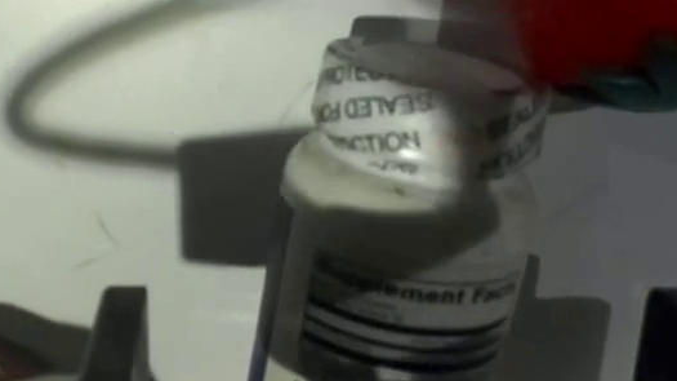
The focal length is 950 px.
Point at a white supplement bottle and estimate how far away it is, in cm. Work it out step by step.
Position in the image: (406, 222)
Edges: (273, 258), (513, 308)
Apparent size = sqrt((513 - 273)^2 + (308 - 258)^2) = 245 px
Real size: about 4.2 cm
Distance from the camera = focal length * real size / apparent size = 950 * 4.2 / 245 = 16.3 cm
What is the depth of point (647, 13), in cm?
14.2
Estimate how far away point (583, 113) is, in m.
0.189
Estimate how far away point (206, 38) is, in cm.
19.3
